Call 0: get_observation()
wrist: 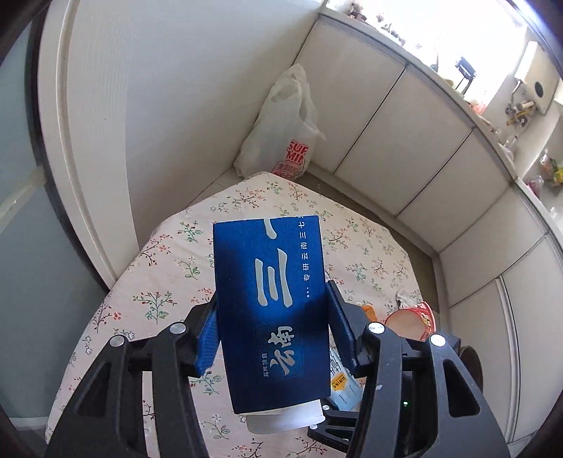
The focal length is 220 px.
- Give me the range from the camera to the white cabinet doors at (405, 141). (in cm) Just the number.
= 74.7
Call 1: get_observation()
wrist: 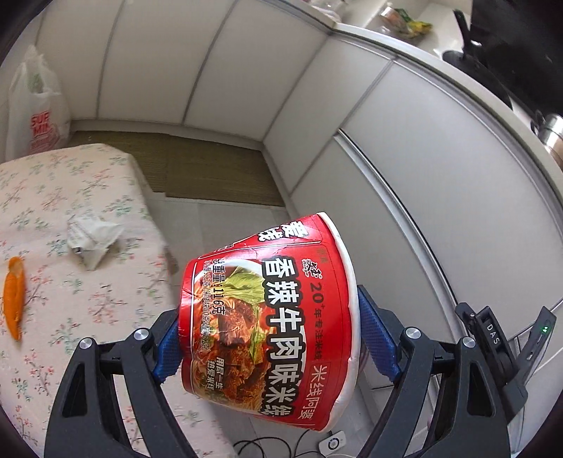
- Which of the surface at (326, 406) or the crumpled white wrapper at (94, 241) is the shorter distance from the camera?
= surface at (326, 406)
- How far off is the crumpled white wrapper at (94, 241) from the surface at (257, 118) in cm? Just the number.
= 87.2
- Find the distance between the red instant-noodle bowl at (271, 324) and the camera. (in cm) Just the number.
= 8.5
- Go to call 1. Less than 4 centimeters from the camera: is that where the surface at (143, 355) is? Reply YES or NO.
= NO
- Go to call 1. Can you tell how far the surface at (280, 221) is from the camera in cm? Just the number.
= 84.0
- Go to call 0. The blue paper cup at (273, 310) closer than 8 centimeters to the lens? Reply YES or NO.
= NO
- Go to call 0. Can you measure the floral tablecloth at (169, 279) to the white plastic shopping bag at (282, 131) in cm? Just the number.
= 63.5
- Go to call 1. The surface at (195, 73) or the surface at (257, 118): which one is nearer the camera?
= surface at (195, 73)
